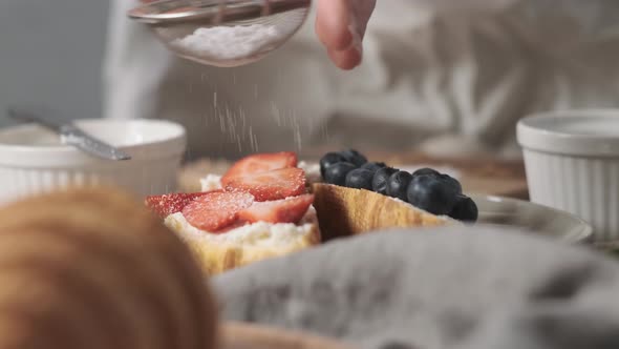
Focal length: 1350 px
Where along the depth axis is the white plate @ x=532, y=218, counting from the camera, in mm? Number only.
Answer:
520
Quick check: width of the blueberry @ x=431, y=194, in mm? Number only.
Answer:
17
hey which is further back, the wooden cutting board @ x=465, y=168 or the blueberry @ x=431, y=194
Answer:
wooden cutting board
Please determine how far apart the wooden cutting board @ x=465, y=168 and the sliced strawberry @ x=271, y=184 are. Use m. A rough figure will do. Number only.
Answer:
0.26
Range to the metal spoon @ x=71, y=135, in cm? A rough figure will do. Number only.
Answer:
68
